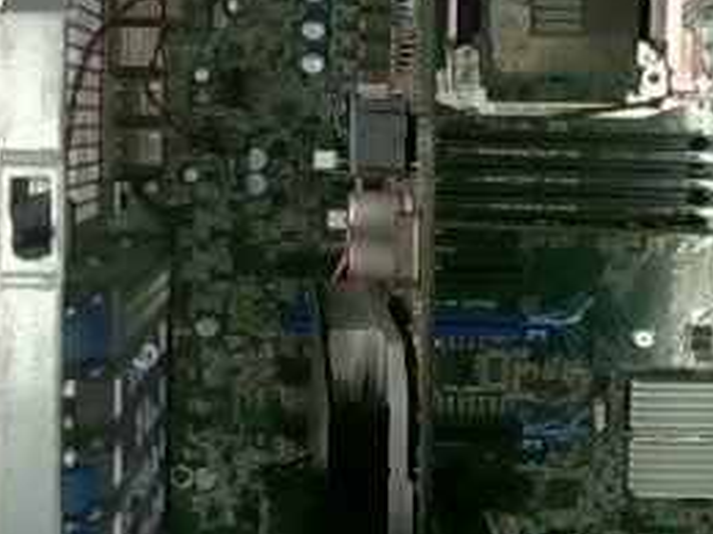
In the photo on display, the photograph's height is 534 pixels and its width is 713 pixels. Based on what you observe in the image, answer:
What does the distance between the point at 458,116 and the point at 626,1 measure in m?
0.08

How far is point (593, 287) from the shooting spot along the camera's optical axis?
414 mm

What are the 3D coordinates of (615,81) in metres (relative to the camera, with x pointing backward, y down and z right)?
(-0.403, -0.069, 0.096)

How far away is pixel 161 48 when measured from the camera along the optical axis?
0.37m

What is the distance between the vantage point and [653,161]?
0.41 meters

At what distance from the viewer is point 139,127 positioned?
38.8 cm

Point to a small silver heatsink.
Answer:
(681, 433)

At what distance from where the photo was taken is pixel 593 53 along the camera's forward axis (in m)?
0.40

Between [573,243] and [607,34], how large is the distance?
7.9cm

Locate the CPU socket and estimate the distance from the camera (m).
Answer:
(562,17), 0.399 m

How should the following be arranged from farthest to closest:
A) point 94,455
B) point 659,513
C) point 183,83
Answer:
point 659,513, point 183,83, point 94,455

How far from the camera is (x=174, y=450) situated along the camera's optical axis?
0.42 metres

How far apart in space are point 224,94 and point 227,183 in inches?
1.30

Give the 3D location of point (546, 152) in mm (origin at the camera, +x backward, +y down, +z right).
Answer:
(-407, -43, 71)

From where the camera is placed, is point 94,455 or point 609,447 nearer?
point 94,455

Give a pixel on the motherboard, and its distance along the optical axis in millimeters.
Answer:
[240,50], 399 millimeters

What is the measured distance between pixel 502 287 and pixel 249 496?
4.93 inches

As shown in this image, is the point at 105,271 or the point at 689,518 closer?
the point at 105,271

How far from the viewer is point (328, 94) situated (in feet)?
1.32

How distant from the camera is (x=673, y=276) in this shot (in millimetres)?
414
